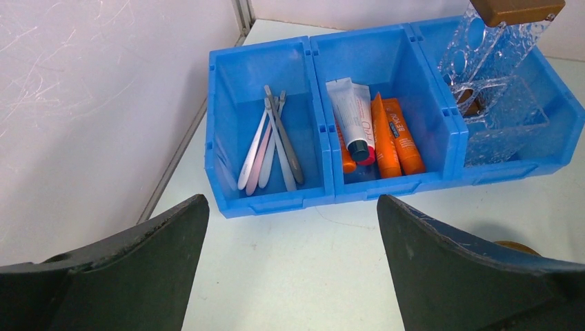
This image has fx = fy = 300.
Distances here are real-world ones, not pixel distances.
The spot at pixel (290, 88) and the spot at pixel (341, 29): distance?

The distance is about 21.5 cm.

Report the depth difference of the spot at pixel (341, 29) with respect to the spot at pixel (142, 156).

15.2 cm more distance.

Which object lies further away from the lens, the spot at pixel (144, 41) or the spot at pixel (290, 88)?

The spot at pixel (290, 88).

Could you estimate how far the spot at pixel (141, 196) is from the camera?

Around 49.0 cm.

